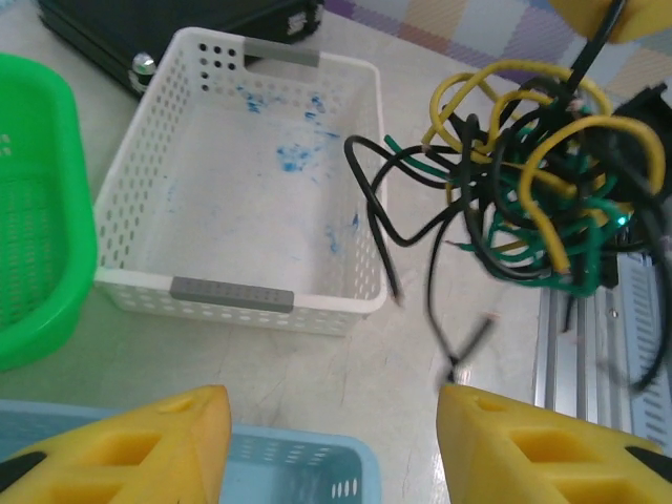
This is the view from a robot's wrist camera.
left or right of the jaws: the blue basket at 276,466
left
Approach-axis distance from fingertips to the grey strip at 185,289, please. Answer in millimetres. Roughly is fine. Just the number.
160
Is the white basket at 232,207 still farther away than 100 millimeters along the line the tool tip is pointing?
yes
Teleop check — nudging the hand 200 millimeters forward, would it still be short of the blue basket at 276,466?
no
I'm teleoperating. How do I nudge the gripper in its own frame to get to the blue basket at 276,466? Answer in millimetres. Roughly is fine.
left: 38, down: 189, forward: 126
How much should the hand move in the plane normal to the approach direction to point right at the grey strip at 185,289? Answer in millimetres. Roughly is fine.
left: 93, down: 64
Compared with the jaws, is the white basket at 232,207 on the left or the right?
left
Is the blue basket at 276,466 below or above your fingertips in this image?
below
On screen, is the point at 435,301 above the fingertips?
yes
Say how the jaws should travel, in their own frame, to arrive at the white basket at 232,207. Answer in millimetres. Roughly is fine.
left: 96, down: 65, forward: 317
